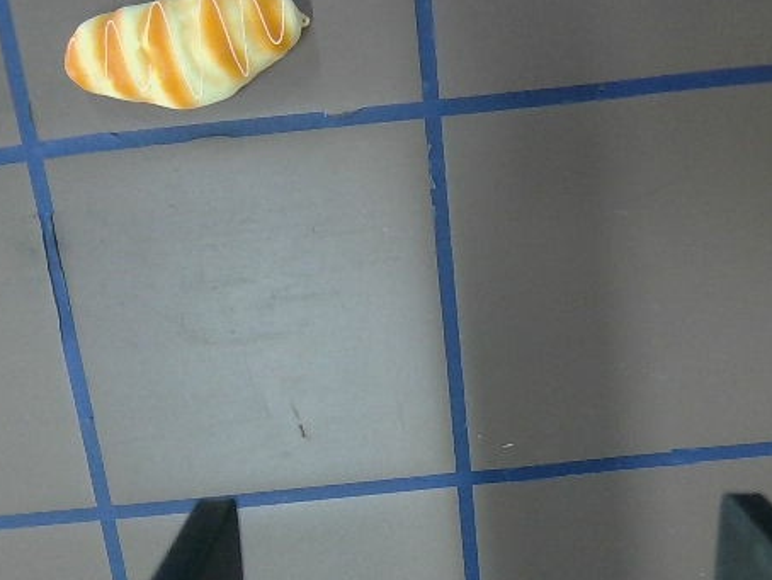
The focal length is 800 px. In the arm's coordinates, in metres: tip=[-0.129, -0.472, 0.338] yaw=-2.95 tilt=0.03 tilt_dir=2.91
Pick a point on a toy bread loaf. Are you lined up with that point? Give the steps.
Toy bread loaf: pixel (181, 50)
Spot straight below the gripper: (440, 262)
Offset right in the image ≈ -0.138 m
Offset up in the image ≈ 0.123 m
Image right, in the arm's axes = (cos(yaw), sin(yaw)) = (cos(-2.95), sin(-2.95)) = (-0.982, -0.190)
Image up, in the arm's axes = (-sin(yaw), cos(yaw)) = (0.190, -0.982)
Move = offset right × image right + offset up × image up = -0.138 × (-0.982, -0.190) + 0.123 × (0.190, -0.982) = (0.159, -0.095) m
Goal = tip + move = (-0.129, -0.472) + (0.159, -0.095) = (0.030, -0.567) m
Distance to move = √(0.159² + (-0.095)²) = 0.185 m
Lined up (within 0.02 m)? 0.185 ≥ 0.02, so no
